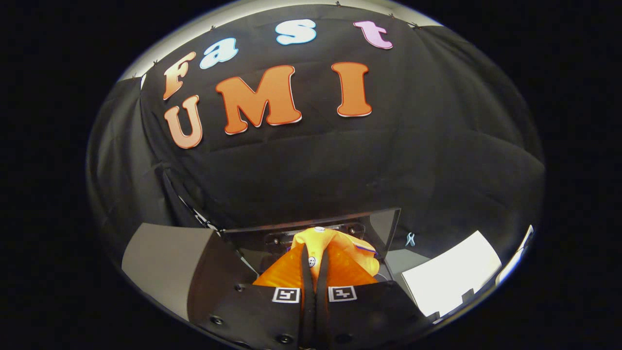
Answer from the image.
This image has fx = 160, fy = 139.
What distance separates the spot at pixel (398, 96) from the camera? Seen from the camera, the spot at pixel (398, 96) lies at a depth of 59.5 centimetres.
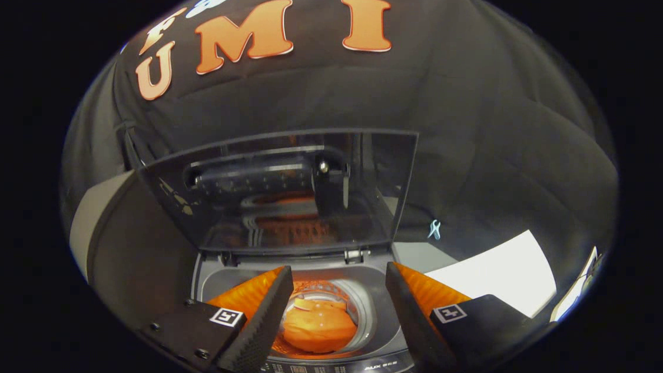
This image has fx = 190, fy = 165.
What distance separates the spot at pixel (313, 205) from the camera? Seen from the camera, the spot at pixel (313, 205) lies at a depth of 24.5 centimetres.
